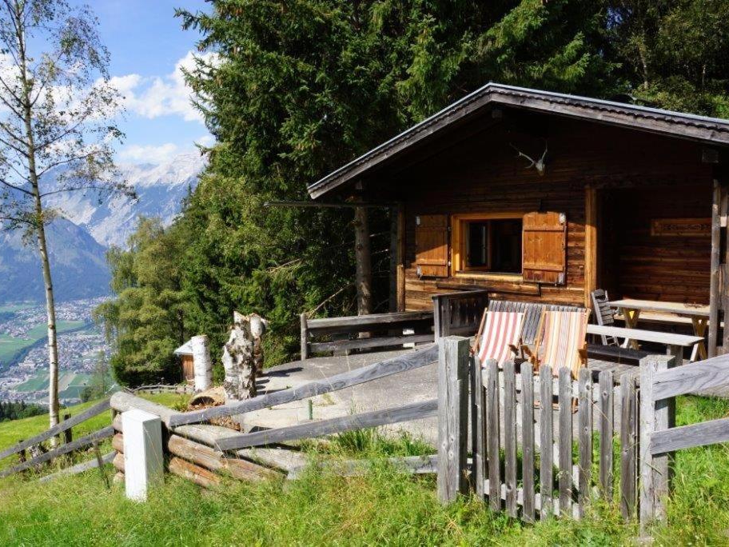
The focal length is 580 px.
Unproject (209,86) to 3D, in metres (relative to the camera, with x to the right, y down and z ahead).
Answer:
(-3.74, -4.48, 13.99)

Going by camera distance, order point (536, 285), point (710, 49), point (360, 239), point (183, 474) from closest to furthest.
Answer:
1. point (183, 474)
2. point (536, 285)
3. point (360, 239)
4. point (710, 49)

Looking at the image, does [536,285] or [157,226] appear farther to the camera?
[157,226]

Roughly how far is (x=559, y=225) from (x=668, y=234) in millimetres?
2085

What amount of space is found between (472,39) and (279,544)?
1298 cm

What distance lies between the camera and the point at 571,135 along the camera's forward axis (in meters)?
9.00

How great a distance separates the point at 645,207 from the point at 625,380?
7.60 metres

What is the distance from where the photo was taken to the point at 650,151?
324 inches

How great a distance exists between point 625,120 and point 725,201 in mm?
1574

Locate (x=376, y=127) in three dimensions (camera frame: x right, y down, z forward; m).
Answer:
(0.28, -3.32, 13.27)

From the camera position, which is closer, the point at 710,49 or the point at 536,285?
the point at 536,285

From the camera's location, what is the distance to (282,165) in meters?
13.6

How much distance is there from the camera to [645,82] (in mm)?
21578

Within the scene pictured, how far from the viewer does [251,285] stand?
18.4 metres

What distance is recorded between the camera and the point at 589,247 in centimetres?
891

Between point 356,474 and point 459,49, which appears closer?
point 356,474

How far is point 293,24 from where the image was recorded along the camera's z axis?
1211cm

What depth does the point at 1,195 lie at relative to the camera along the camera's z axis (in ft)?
36.5

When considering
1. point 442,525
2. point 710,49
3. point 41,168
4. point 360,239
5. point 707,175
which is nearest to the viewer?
point 442,525

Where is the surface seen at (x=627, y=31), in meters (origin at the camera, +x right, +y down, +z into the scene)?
(10.41, -9.58, 23.11)

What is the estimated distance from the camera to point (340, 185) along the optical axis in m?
10.5

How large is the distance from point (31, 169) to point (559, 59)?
11.6m

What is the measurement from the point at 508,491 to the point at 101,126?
11.7 meters
